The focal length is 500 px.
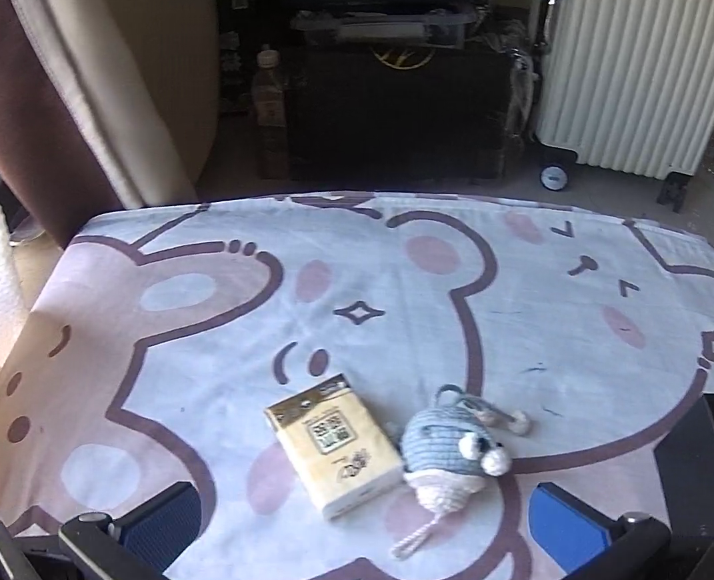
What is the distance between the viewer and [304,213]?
0.462m

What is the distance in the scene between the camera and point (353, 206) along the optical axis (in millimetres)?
469

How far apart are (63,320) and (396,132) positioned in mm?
541

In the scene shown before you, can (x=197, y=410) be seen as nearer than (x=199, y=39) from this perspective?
Yes

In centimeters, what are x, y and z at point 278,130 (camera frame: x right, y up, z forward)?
(-12.1, 25.2, 74.4)

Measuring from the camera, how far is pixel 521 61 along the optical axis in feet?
2.304

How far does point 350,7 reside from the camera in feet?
2.365

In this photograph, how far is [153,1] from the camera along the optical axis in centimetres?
44.7

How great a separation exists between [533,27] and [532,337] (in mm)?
689

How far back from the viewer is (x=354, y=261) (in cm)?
42.1

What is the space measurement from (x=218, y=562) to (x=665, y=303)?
424mm

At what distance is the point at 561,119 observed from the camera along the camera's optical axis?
0.771 metres

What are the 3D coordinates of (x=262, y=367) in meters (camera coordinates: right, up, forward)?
(-0.066, -0.053, 0.341)

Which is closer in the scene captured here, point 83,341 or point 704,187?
point 83,341

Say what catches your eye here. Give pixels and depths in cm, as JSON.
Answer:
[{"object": "curtain", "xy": [33, 51], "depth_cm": 30.1}, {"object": "cartoon-print table cover", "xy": [233, 311], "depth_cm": 38.2}, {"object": "grey crocheted mouse", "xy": [449, 451], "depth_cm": 24.8}, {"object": "yellow tissue pack", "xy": [334, 448], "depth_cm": 26.8}]

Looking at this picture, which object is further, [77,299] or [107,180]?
[107,180]

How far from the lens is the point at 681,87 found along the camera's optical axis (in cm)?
68.3

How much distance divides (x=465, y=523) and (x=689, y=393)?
8.74 inches
